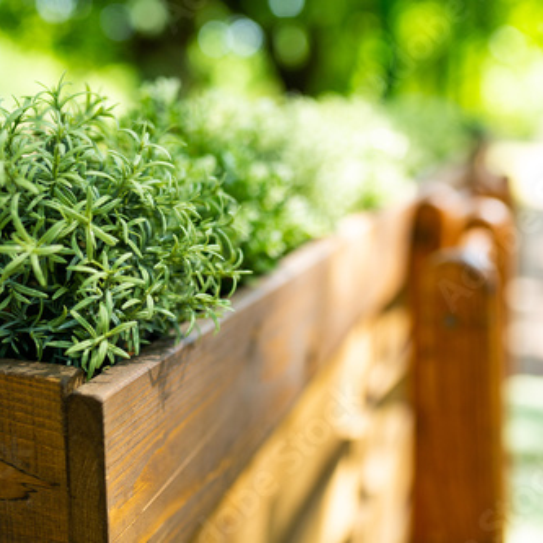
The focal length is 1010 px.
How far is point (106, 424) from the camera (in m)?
0.68
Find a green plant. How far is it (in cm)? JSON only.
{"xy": [39, 233], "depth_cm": 71.1}
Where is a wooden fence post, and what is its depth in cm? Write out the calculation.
Position in the image: (457, 395)
Opposite edges: (457, 542), (470, 219)
Size in the image = √((470 − 457)² + (542 − 219)²) = 323 px
True size ≈ 38.2 cm
Distance = focal length × true size / size in the image = 1010 × 38.2 / 323 = 119.4 cm
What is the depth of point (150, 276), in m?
0.74
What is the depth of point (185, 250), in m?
0.74
